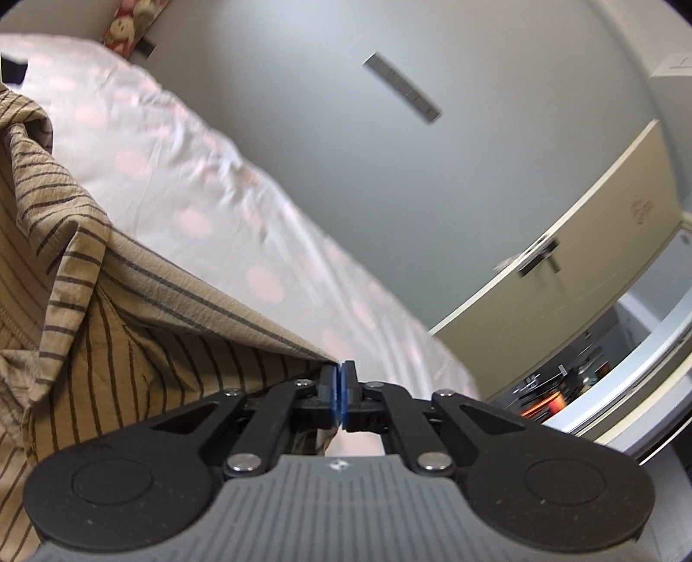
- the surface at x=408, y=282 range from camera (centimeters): 161
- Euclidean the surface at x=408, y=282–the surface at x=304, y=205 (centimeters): 64
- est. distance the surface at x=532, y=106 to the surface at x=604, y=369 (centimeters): 398
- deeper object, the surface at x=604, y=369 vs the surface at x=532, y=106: surface at x=604, y=369
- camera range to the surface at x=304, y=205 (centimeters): 152
